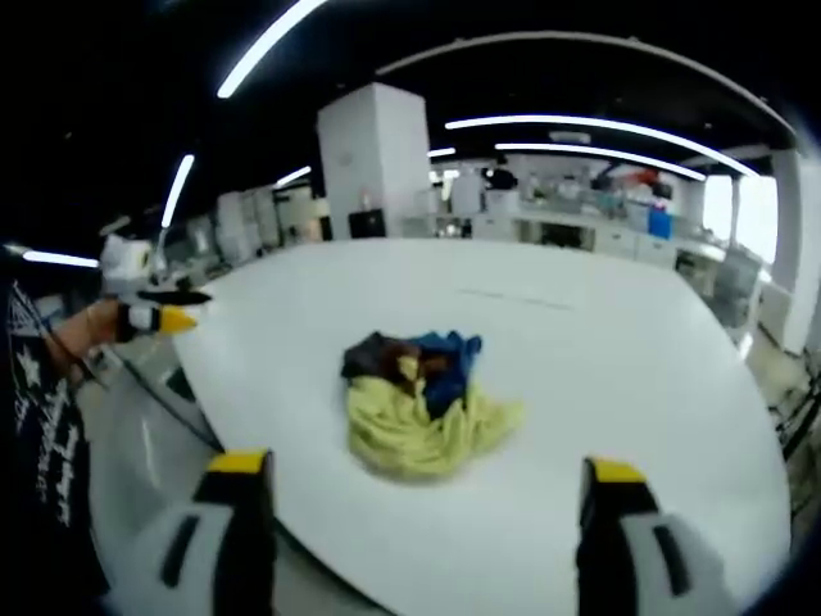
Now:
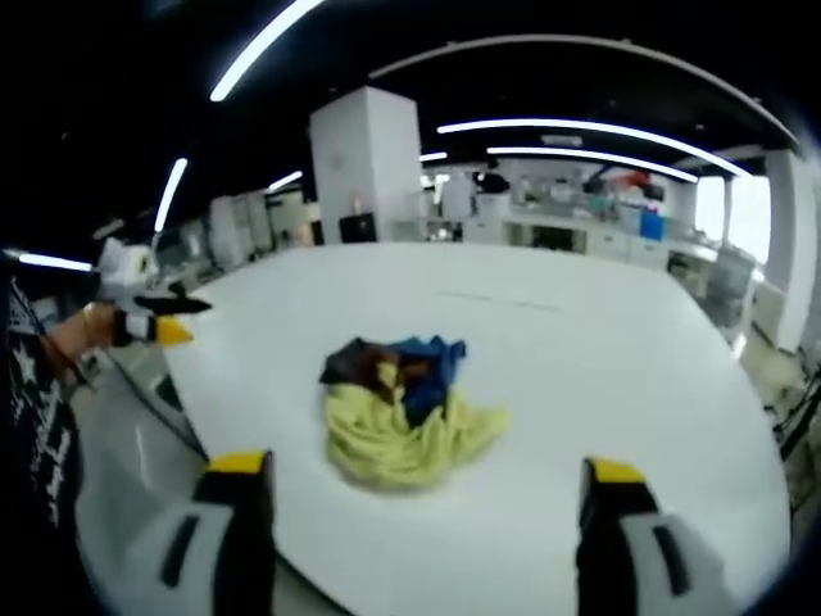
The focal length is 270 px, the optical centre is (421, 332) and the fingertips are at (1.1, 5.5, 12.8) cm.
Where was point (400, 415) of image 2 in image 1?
[422, 407]
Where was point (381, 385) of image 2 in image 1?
[403, 378]
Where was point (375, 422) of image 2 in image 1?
[397, 414]
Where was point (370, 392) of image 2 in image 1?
[391, 385]
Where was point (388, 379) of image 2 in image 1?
[409, 372]
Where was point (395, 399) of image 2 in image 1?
[417, 392]
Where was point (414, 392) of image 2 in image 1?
[434, 385]
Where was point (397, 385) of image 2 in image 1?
[418, 378]
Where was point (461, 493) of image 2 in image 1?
[478, 484]
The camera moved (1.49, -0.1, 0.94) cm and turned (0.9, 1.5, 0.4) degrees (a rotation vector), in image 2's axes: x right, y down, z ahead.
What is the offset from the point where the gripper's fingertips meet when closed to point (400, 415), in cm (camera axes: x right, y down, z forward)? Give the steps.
In image 1: (422, 407)
Lens distortion: too large to triangulate
Depth by eye ≈ 26.7 cm
Right of the camera ≈ -2.1 cm
Down from the camera ≈ 8.5 cm
Offset = (right, down, depth) - fingertips = (-2.1, 8.5, 26.7) - (1.1, 5.5, 12.8) = (-3.2, 3.0, 13.9) cm
Would closing now pinch that exact spot? no
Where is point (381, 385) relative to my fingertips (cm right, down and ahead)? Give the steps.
In image 1: (403, 378)
Lens distortion: small
With the camera's turn undone = (403, 378) rotated by (-0.9, -1.5, -0.4) degrees = (396, 383)
Parallax in x = 396 - 381 = 15 px
Pixels from centre = 396 - 421 = -25 px
Depth = (focal length × move right - pixels from centre × move ahead) / parallax = (270 × 1.49 - (-25) × 0.94) / 15 = (402.3 - (-23.5)) / 15 = 425.8 / 15 = 28.4 cm
Right of the camera ≈ -4.3 cm
Down from the camera ≈ 5.7 cm
Offset = (right, down, depth) - fingertips = (-4.3, 5.7, 28.4) - (1.1, 5.5, 12.8) = (-5.4, 0.2, 15.6) cm
Would closing now pinch that exact spot? no
